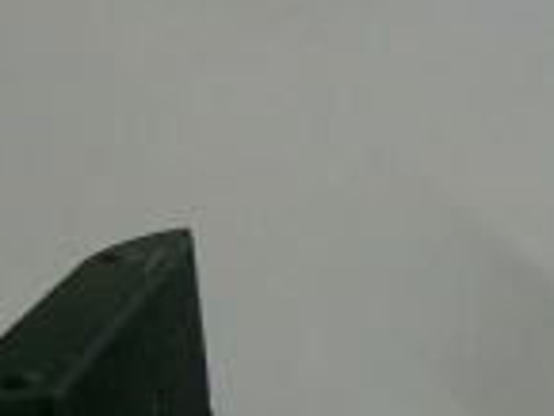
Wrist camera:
Input: From the camera's point of view, is the spot at pixel (532, 188) or the spot at pixel (231, 20) farther away?
Output: the spot at pixel (231, 20)
Input: For this image, determine the depth of the spot at pixel (74, 108). In mm, please.
Output: 230 mm
Input: How far does the spot at pixel (170, 322) lie from the point of view of this shot in mm?
Output: 96 mm
Input: What depth does the camera see the spot at pixel (273, 410) at in mm?
Output: 155 mm
Input: Looking at this photo, what's the depth of the spot at pixel (105, 70) in mm?
Output: 233 mm
Input: Depth to the spot at pixel (101, 146), please. In mm, please.
Output: 217 mm
Input: Based on this photo, what's the distance between the spot at pixel (231, 20) and the spot at pixel (101, 146) in mm?
Output: 45 mm
